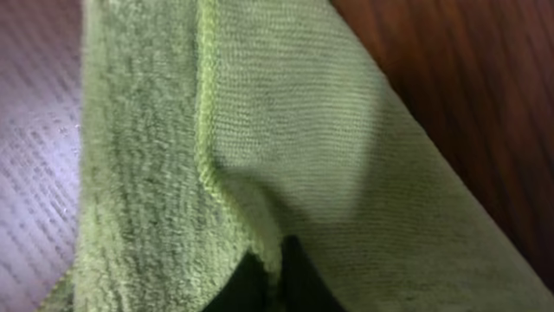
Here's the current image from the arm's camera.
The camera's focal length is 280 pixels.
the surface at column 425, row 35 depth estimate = 112 mm
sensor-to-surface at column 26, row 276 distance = 103 mm
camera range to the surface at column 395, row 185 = 111 mm
